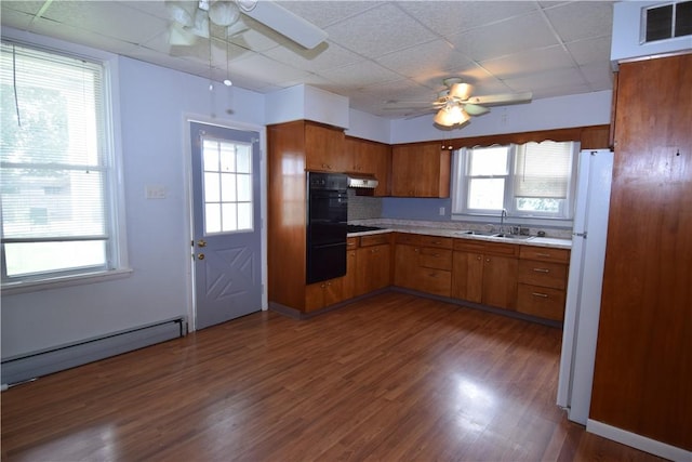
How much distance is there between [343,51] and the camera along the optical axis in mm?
2785

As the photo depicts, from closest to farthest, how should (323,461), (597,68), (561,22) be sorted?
(323,461)
(561,22)
(597,68)

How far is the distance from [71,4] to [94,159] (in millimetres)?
1188

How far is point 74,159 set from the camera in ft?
9.18

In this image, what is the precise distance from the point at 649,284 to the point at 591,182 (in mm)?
654

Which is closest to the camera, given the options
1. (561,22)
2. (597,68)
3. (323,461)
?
(323,461)

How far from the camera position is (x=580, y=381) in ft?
7.30

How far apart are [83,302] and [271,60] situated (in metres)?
2.58

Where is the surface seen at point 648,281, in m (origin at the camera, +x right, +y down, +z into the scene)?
(1.70, 0.29, 1.95)

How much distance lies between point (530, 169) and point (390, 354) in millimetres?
3030

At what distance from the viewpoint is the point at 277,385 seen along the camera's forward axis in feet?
8.49

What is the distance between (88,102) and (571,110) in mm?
4842

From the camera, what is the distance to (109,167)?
2.97m

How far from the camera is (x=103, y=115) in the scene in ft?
9.58

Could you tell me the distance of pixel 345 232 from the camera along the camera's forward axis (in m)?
4.24

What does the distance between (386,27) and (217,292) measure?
9.84ft

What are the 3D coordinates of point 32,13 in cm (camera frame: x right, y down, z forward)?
(-203, -141, 225)

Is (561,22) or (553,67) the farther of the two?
(553,67)

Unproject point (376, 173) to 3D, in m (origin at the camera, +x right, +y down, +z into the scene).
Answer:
(0.46, -0.86, 5.18)

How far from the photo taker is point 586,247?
7.16ft

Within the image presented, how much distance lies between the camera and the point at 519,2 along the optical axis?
208 centimetres

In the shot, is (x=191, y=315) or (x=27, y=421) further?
(x=191, y=315)

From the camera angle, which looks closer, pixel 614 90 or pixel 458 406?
pixel 614 90
